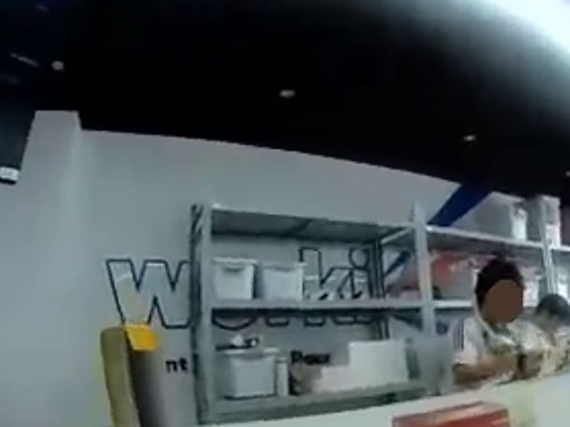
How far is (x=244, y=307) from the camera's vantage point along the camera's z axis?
8.459ft

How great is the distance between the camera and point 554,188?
4215 mm

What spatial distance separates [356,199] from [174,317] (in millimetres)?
1779

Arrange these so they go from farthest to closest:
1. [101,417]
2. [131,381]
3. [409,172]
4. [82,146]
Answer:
1. [409,172]
2. [82,146]
3. [101,417]
4. [131,381]

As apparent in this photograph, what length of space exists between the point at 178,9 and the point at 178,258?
1611 mm

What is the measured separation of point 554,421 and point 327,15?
244.4 cm

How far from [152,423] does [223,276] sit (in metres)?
2.153

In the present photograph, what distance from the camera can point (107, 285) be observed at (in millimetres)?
2692

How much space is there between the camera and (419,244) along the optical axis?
295.2 centimetres

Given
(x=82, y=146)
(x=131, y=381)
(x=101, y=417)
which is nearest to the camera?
(x=131, y=381)

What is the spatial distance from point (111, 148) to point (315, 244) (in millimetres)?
1735

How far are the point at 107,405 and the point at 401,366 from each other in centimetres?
197.3

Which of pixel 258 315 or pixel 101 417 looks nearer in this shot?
pixel 101 417

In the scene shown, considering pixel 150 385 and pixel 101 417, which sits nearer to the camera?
pixel 150 385

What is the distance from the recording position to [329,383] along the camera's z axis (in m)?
2.532

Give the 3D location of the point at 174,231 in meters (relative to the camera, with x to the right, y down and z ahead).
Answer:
(-0.782, 0.105, 2.990)

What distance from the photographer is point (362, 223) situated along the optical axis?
3.026 metres

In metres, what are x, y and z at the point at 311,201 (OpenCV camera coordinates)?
(0.208, -0.096, 3.469)

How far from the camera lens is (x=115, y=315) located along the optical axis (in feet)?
8.667

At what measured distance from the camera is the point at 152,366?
1.761 ft

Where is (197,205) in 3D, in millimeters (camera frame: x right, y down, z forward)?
(-636, -72, 3087)

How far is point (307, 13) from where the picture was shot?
2.465 m

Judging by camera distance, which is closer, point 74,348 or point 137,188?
point 74,348
